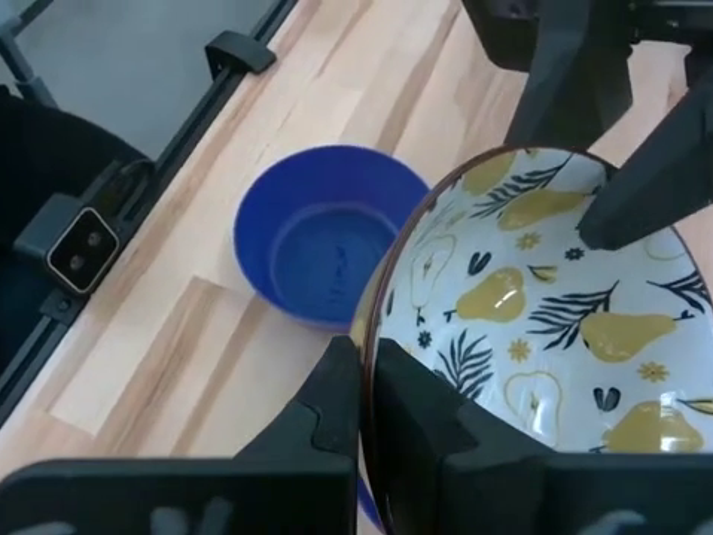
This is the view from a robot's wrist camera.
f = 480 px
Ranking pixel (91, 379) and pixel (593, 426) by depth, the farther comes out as pixel (91, 379).
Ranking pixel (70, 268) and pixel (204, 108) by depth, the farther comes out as pixel (204, 108).
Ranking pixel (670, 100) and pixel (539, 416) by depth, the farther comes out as pixel (670, 100).
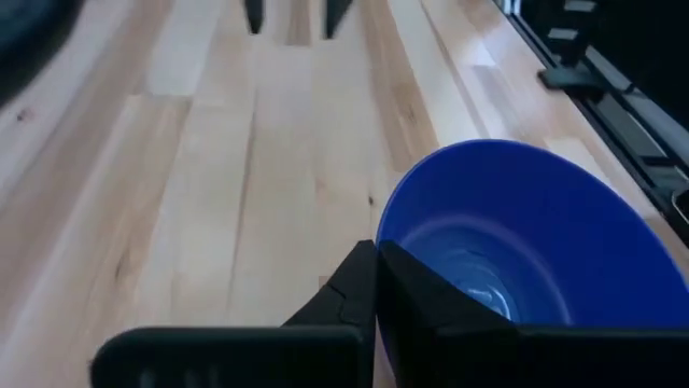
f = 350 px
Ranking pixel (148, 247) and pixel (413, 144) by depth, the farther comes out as pixel (413, 144).
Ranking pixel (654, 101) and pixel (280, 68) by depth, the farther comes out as pixel (654, 101).
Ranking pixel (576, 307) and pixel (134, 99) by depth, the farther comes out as pixel (134, 99).
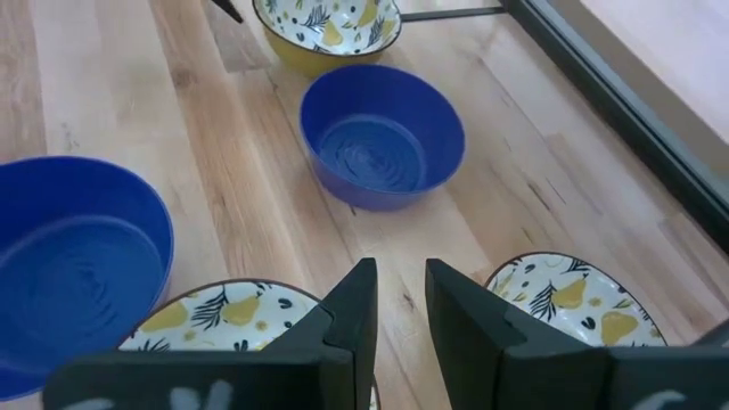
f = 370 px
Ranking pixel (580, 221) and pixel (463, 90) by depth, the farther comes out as pixel (463, 90).
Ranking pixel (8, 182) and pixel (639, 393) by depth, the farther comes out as pixel (8, 182).
